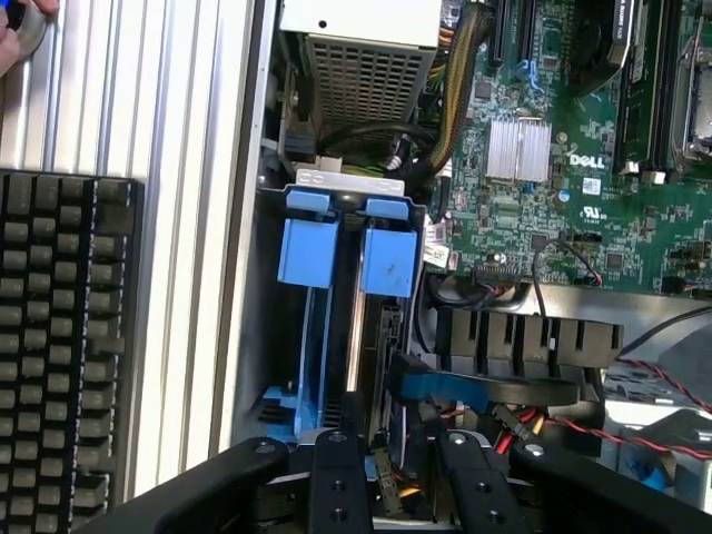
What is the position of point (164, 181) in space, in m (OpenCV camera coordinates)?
(-0.148, -0.070, 0.337)

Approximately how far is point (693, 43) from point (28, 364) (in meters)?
0.53

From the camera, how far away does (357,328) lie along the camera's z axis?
18.7cm

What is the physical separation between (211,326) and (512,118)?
0.892 ft

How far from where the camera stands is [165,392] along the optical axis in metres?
0.34

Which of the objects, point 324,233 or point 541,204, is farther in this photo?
point 541,204

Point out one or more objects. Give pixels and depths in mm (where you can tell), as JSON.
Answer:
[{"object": "red wires", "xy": [577, 427]}, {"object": "disk", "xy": [306, 251], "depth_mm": 179}]

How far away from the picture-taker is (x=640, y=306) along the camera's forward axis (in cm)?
33.5

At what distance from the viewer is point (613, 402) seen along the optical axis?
242mm

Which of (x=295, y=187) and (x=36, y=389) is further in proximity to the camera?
(x=36, y=389)

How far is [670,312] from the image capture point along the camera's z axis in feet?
1.10

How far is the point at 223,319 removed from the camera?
0.16 m

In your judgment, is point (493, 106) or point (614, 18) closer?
point (614, 18)

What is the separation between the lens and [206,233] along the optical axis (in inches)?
13.31

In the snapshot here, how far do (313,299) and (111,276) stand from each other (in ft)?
0.58

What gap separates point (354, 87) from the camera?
0.21 meters

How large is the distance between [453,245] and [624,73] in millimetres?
180

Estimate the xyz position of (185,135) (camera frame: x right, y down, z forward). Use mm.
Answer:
(-132, -106, 338)
